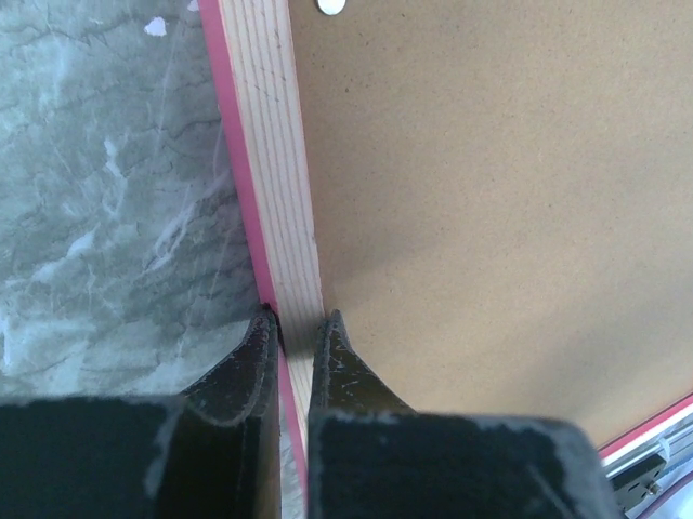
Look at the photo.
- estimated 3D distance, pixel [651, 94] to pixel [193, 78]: 17.0 centimetres
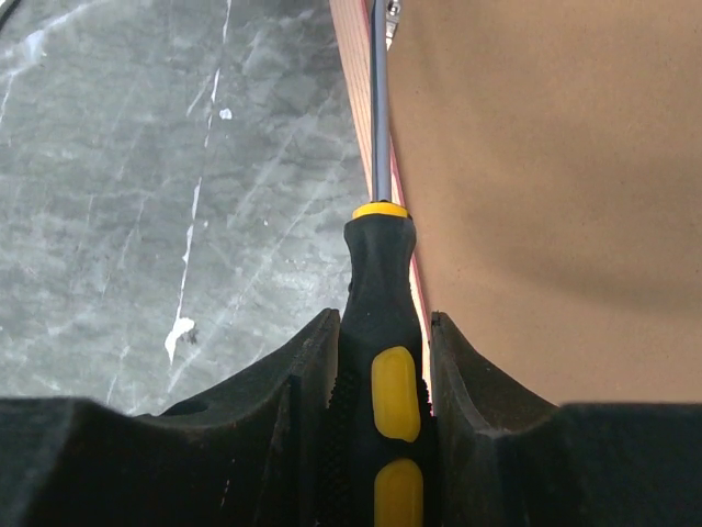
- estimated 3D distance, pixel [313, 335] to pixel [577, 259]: 14.8 centimetres
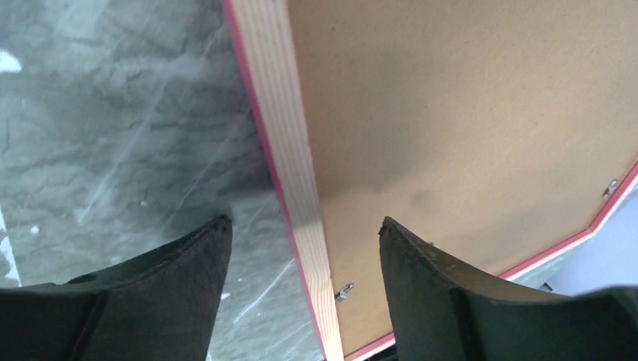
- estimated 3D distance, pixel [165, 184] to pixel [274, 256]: 7.8 centimetres
